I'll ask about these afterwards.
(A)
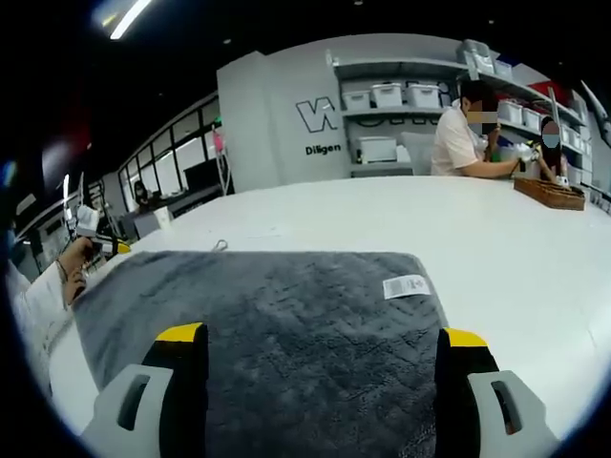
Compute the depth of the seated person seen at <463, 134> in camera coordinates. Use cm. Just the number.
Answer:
70.1
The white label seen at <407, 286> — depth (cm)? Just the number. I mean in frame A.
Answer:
19.8
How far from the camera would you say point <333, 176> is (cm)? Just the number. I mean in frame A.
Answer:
256.2
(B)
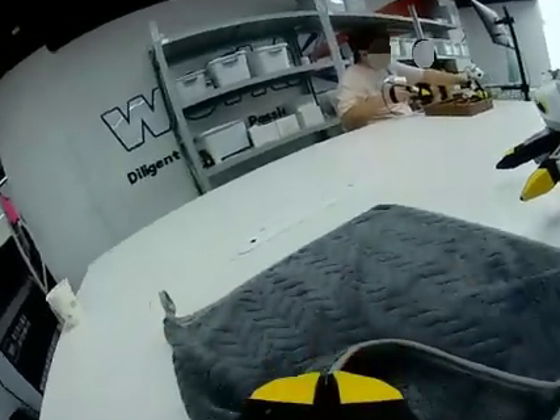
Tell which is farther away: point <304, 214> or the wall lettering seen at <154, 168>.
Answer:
wall lettering seen at <154, 168>
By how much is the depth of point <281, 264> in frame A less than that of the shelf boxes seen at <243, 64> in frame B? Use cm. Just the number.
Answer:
168.6
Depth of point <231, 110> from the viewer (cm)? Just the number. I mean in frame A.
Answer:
224.5
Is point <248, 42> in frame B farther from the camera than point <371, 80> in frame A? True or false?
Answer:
True
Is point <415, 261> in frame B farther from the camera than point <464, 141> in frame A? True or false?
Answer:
False
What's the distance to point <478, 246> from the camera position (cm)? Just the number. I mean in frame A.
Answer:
23.7
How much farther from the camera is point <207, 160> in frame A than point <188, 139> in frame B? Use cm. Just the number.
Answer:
129.6
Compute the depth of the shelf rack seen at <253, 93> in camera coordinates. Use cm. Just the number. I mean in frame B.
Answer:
271.7
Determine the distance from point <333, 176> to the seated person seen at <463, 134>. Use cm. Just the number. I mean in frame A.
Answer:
195.1
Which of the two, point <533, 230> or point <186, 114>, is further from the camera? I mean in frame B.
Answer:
point <186, 114>
